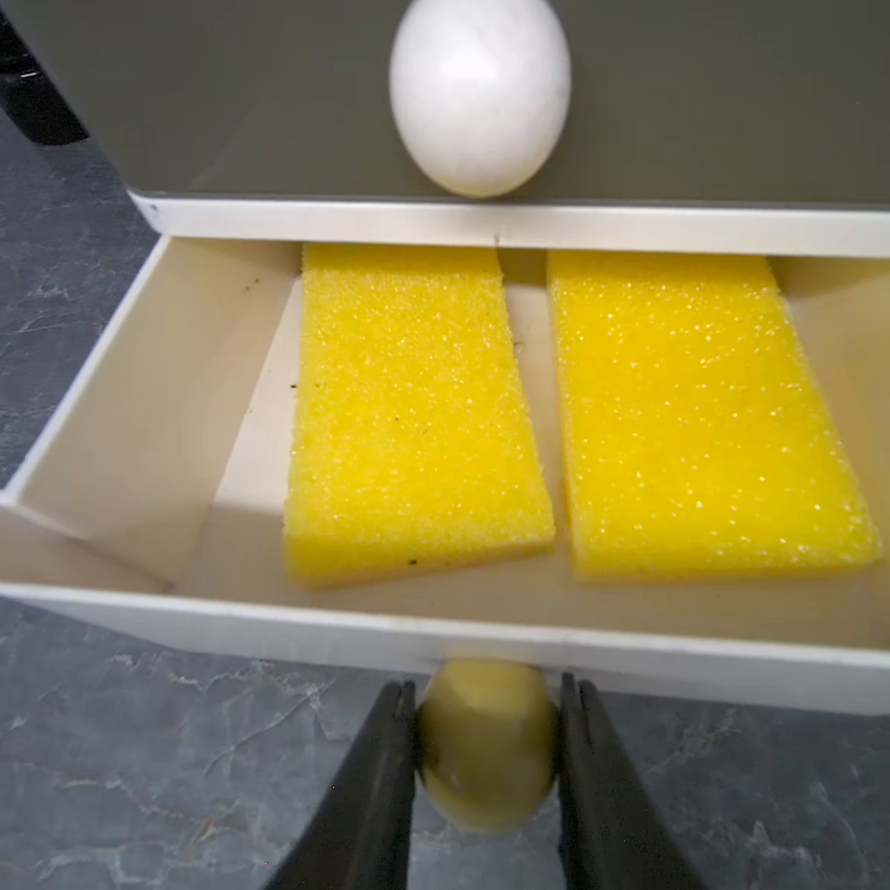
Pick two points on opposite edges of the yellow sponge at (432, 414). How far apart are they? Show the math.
Actual size ≈ 6.5 cm
Endpoints: (294, 414), (529, 414)
Size in pixels = 529 − 294 = 235 px
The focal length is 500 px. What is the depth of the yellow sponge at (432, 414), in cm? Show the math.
Distance = focal length × actual size / size in pixels = 500 × 6.5 / 235 = 13.8 cm
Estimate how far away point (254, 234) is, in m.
0.126
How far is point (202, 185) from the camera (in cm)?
11.9
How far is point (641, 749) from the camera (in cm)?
18.2
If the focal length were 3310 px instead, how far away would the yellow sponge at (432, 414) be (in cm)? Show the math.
Distance = focal length × actual size / size in pixels = 3310 × 6.5 / 235 = 91.6 cm
